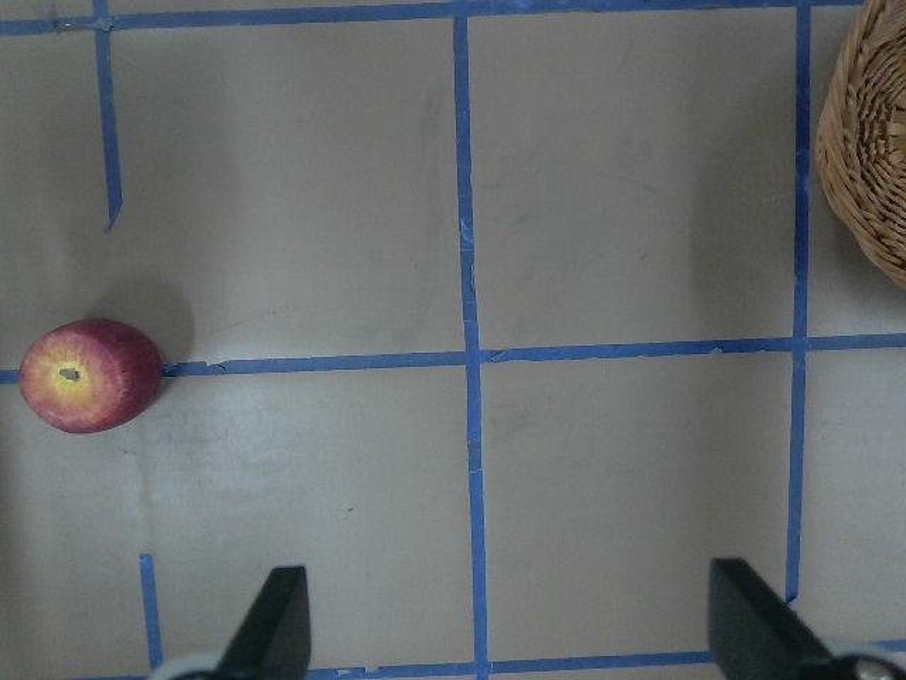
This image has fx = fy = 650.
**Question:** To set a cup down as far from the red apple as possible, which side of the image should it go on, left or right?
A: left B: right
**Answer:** B

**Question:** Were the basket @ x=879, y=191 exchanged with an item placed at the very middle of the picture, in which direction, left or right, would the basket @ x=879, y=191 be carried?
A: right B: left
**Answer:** B

